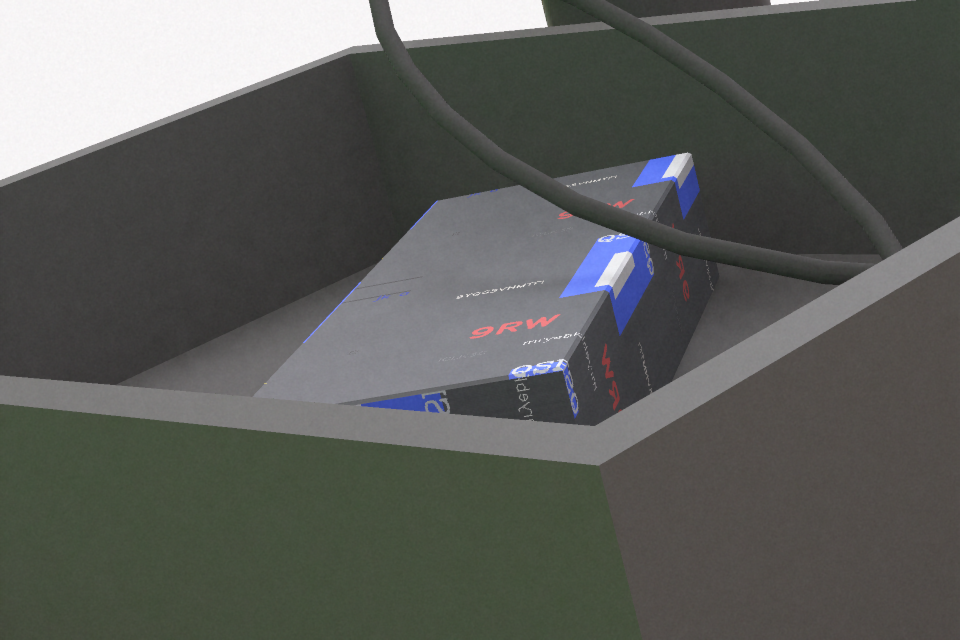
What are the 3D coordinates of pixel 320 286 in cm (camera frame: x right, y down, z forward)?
(-5.4, -1.1, 77.6)

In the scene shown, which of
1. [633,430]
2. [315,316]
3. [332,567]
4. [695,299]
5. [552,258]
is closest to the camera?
[633,430]

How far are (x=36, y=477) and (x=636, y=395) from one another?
0.533 feet

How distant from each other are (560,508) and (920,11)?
1.047ft

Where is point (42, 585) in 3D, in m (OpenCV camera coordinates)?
(-0.086, 0.052, 0.449)

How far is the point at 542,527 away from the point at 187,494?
0.09m

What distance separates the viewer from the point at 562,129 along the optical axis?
72.0 cm

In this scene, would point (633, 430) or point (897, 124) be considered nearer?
point (633, 430)

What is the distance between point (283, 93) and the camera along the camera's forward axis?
2.503 ft

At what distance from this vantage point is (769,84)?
2.141 ft

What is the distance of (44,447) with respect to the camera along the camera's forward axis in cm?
42.8

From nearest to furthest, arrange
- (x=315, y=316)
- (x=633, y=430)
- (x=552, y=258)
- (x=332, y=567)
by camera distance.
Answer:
1. (x=633, y=430)
2. (x=332, y=567)
3. (x=552, y=258)
4. (x=315, y=316)

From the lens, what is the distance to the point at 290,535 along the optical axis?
378mm

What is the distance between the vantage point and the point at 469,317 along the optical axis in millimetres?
539

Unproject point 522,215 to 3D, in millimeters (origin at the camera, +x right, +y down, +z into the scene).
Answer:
(12, -29, 628)

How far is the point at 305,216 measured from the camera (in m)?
0.77

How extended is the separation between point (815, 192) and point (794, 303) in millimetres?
48

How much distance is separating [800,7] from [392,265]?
0.14m

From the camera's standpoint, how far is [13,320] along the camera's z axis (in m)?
0.69

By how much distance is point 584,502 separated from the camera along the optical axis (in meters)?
0.32

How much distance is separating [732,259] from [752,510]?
19.8cm
